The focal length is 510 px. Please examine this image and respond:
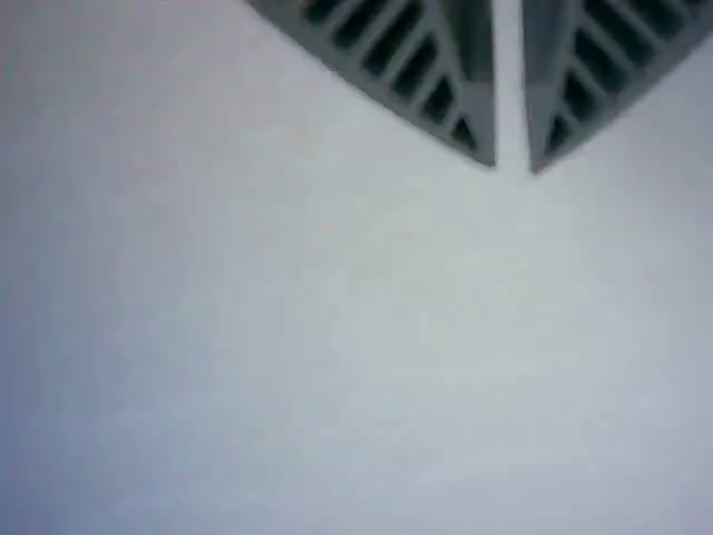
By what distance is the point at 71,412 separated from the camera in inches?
6.38

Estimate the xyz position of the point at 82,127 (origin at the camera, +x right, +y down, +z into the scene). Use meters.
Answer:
(-0.107, -0.054, 0.208)

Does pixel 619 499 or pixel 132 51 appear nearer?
pixel 619 499

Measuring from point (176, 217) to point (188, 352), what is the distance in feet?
0.173

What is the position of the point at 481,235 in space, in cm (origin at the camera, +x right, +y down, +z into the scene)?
(5.3, -1.0, 19.4)

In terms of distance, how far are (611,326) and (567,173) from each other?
6.4 centimetres

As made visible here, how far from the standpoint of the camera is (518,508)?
6.14 inches

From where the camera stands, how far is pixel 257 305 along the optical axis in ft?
0.588

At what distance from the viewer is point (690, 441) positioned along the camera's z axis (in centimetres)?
16.6

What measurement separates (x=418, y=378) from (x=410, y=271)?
39 mm

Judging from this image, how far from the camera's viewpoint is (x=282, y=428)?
0.163 metres

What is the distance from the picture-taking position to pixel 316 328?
6.96 inches

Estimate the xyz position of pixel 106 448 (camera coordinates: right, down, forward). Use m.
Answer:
(-0.074, 0.058, 0.158)

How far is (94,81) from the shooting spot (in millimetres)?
217

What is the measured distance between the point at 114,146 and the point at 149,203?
0.032 m

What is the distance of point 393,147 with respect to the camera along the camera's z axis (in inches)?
8.24

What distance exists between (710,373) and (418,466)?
10.8cm

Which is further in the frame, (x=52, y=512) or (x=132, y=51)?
(x=132, y=51)

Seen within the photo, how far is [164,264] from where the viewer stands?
0.184 metres

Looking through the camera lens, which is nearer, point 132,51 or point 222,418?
point 222,418

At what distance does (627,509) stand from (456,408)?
0.194ft
